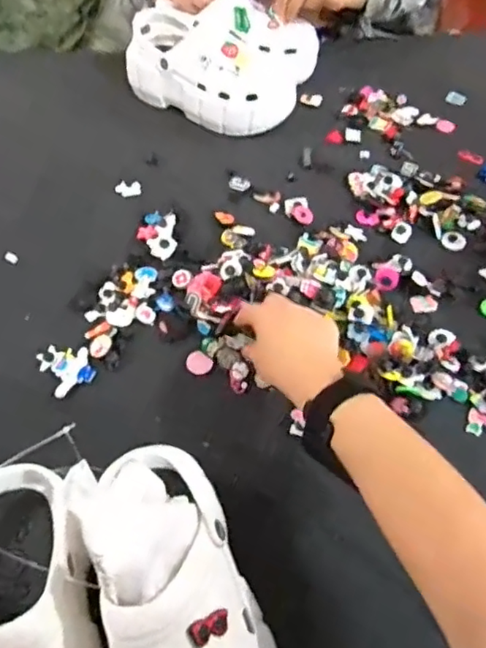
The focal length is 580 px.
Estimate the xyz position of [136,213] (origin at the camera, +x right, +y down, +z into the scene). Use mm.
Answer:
(-133, -138, 724)

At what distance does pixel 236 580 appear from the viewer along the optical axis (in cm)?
41.3

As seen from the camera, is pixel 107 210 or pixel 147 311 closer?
pixel 147 311

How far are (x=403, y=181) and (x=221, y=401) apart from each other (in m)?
0.385

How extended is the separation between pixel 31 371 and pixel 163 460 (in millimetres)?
216

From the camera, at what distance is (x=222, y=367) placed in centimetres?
58.6

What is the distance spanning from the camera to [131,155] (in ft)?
2.608

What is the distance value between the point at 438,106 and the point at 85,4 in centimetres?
152.1

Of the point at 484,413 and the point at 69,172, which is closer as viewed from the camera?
the point at 484,413

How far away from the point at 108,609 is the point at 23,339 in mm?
337

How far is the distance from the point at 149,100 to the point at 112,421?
52.6cm

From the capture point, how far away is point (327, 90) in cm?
88.1

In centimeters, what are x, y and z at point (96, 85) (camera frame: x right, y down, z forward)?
(-22.2, -36.0, 88.1)

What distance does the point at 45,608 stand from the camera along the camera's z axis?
0.365 meters

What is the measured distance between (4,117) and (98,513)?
64.6cm

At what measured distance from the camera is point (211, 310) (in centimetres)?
61.7

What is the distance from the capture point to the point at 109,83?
879 mm

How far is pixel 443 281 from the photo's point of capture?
0.647 metres

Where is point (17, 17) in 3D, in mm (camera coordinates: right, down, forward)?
(-728, -987, 1887)

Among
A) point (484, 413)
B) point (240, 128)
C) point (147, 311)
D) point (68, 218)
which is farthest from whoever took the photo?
point (240, 128)

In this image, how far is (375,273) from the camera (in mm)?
652

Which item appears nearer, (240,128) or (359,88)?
(240,128)

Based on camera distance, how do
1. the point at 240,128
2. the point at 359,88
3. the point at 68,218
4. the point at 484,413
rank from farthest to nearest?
the point at 359,88 → the point at 240,128 → the point at 68,218 → the point at 484,413
